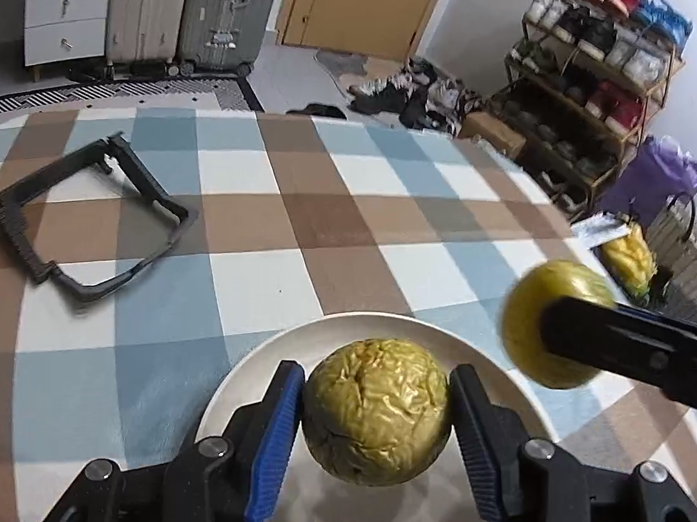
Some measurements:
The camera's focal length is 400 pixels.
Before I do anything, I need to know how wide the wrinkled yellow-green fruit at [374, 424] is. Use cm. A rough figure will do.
4 centimetres.
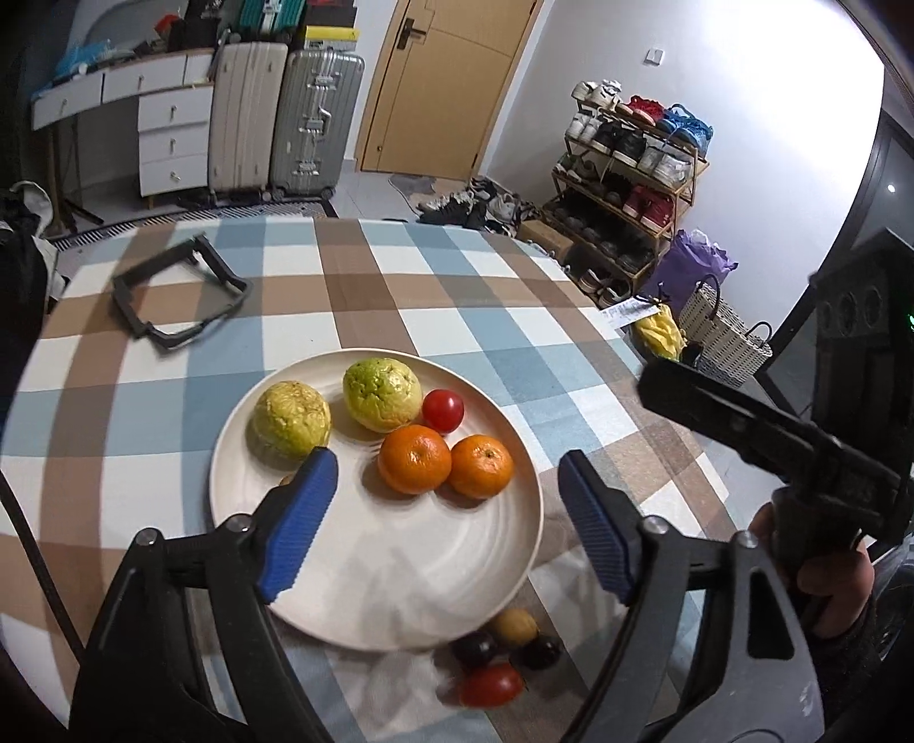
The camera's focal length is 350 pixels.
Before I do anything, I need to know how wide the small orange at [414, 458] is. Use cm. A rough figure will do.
4 centimetres.
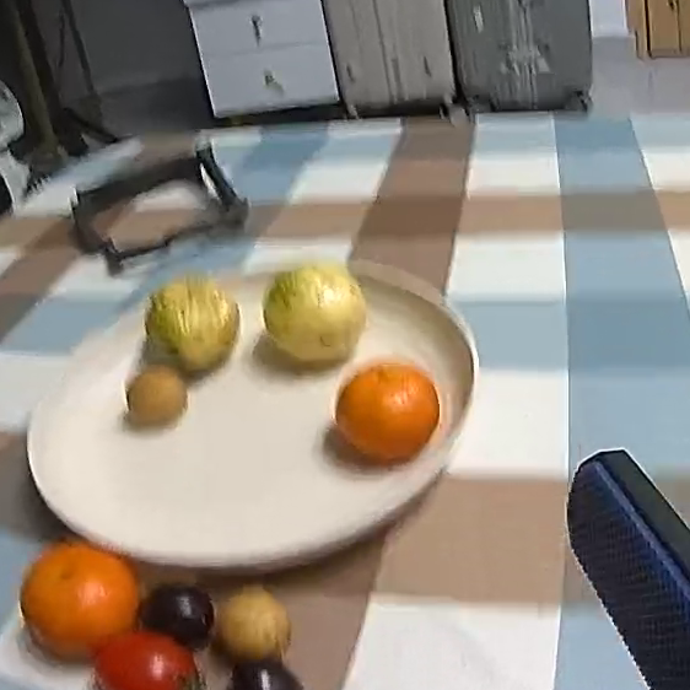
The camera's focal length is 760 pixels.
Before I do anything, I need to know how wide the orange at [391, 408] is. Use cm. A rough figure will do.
4 centimetres.
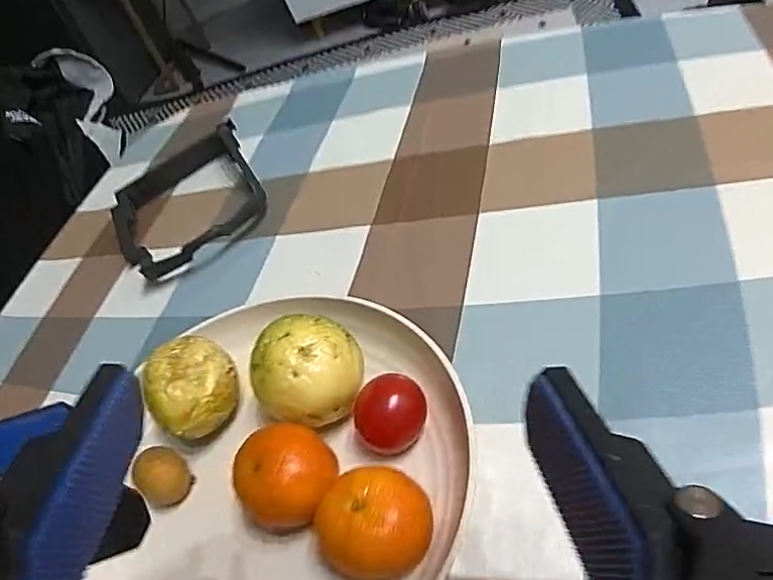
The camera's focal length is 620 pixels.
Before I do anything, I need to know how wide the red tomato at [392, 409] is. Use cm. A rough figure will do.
3 centimetres.
